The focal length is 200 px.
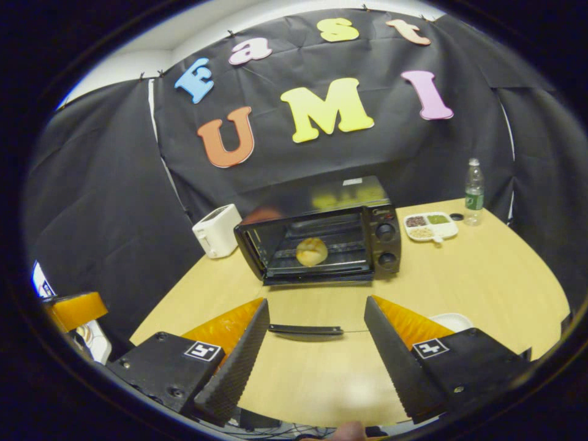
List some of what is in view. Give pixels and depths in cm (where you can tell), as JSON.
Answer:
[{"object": "white plate", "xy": [452, 320], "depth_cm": 21.5}, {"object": "oven", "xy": [321, 236]}, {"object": "sectioned dish", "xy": [429, 226], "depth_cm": 47.3}, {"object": "wooden table", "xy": [489, 275]}, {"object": "bottle", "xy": [474, 193], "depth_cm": 37.7}, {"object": "door handle", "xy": [306, 330], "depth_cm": 29.6}]

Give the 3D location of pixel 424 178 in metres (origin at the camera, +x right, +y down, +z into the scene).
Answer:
(0.567, -0.216, 0.702)

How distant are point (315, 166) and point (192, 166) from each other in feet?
2.014

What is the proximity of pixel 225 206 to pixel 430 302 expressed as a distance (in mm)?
862

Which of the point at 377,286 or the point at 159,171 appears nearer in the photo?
the point at 377,286

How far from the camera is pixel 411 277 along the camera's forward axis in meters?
0.362

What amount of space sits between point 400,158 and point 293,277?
69.1 cm

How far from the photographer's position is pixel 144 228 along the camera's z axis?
2.604ft

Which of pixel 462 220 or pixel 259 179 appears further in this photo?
pixel 259 179

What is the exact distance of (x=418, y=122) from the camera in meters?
0.612

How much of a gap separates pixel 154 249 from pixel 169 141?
0.629 m

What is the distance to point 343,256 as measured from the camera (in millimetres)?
449

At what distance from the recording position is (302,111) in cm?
75.3

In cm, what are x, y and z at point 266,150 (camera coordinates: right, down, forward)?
(-13.5, -36.5, 85.5)

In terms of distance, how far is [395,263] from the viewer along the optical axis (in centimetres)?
37.0

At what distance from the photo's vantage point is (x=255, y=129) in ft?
2.688

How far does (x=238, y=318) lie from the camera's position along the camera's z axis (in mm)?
111

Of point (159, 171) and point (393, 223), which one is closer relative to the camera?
point (393, 223)
